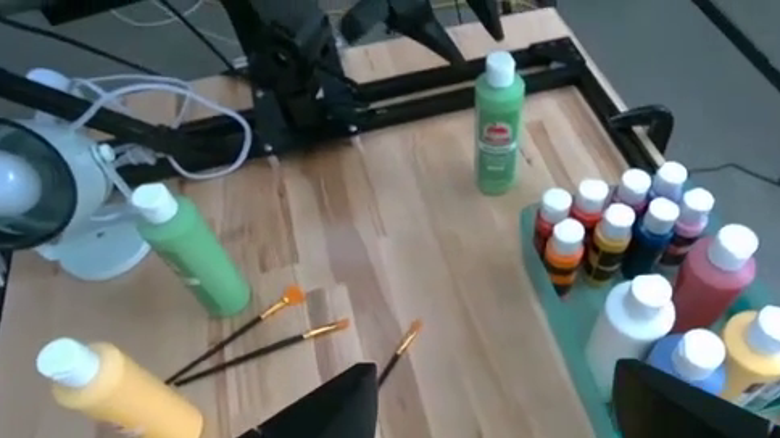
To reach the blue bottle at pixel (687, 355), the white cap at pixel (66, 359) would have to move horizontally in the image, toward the right.
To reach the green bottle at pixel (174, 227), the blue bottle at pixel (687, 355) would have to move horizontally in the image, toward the left.
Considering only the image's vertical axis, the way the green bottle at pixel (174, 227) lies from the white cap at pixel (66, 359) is up.
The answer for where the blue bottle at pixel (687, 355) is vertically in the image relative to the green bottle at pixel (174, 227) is down.
